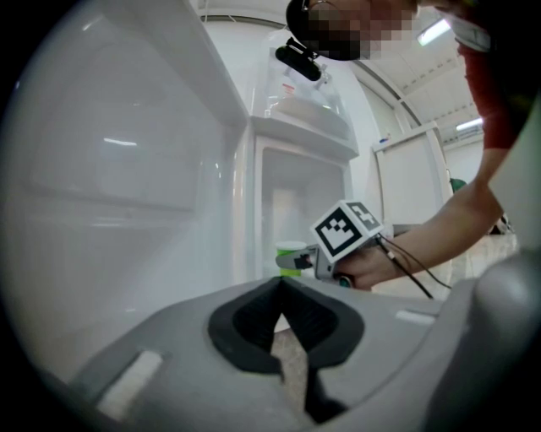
Prompt: Q: distance between the spot at pixel <167, 223> and the spot at pixel <198, 108> in centimeters?
Response: 12.7 cm

Prompt: Is the spot at pixel <167, 223> nearer than 15 cm to the camera or not?
Response: Yes

Prompt: Of the spot at pixel <379, 192> and the spot at pixel <315, 153>, is the latter farther from the camera?
Response: No

Prompt: How far is the spot at pixel <198, 108> from me, looking through this camera in centimeters?
Response: Its depth is about 10.5 cm.

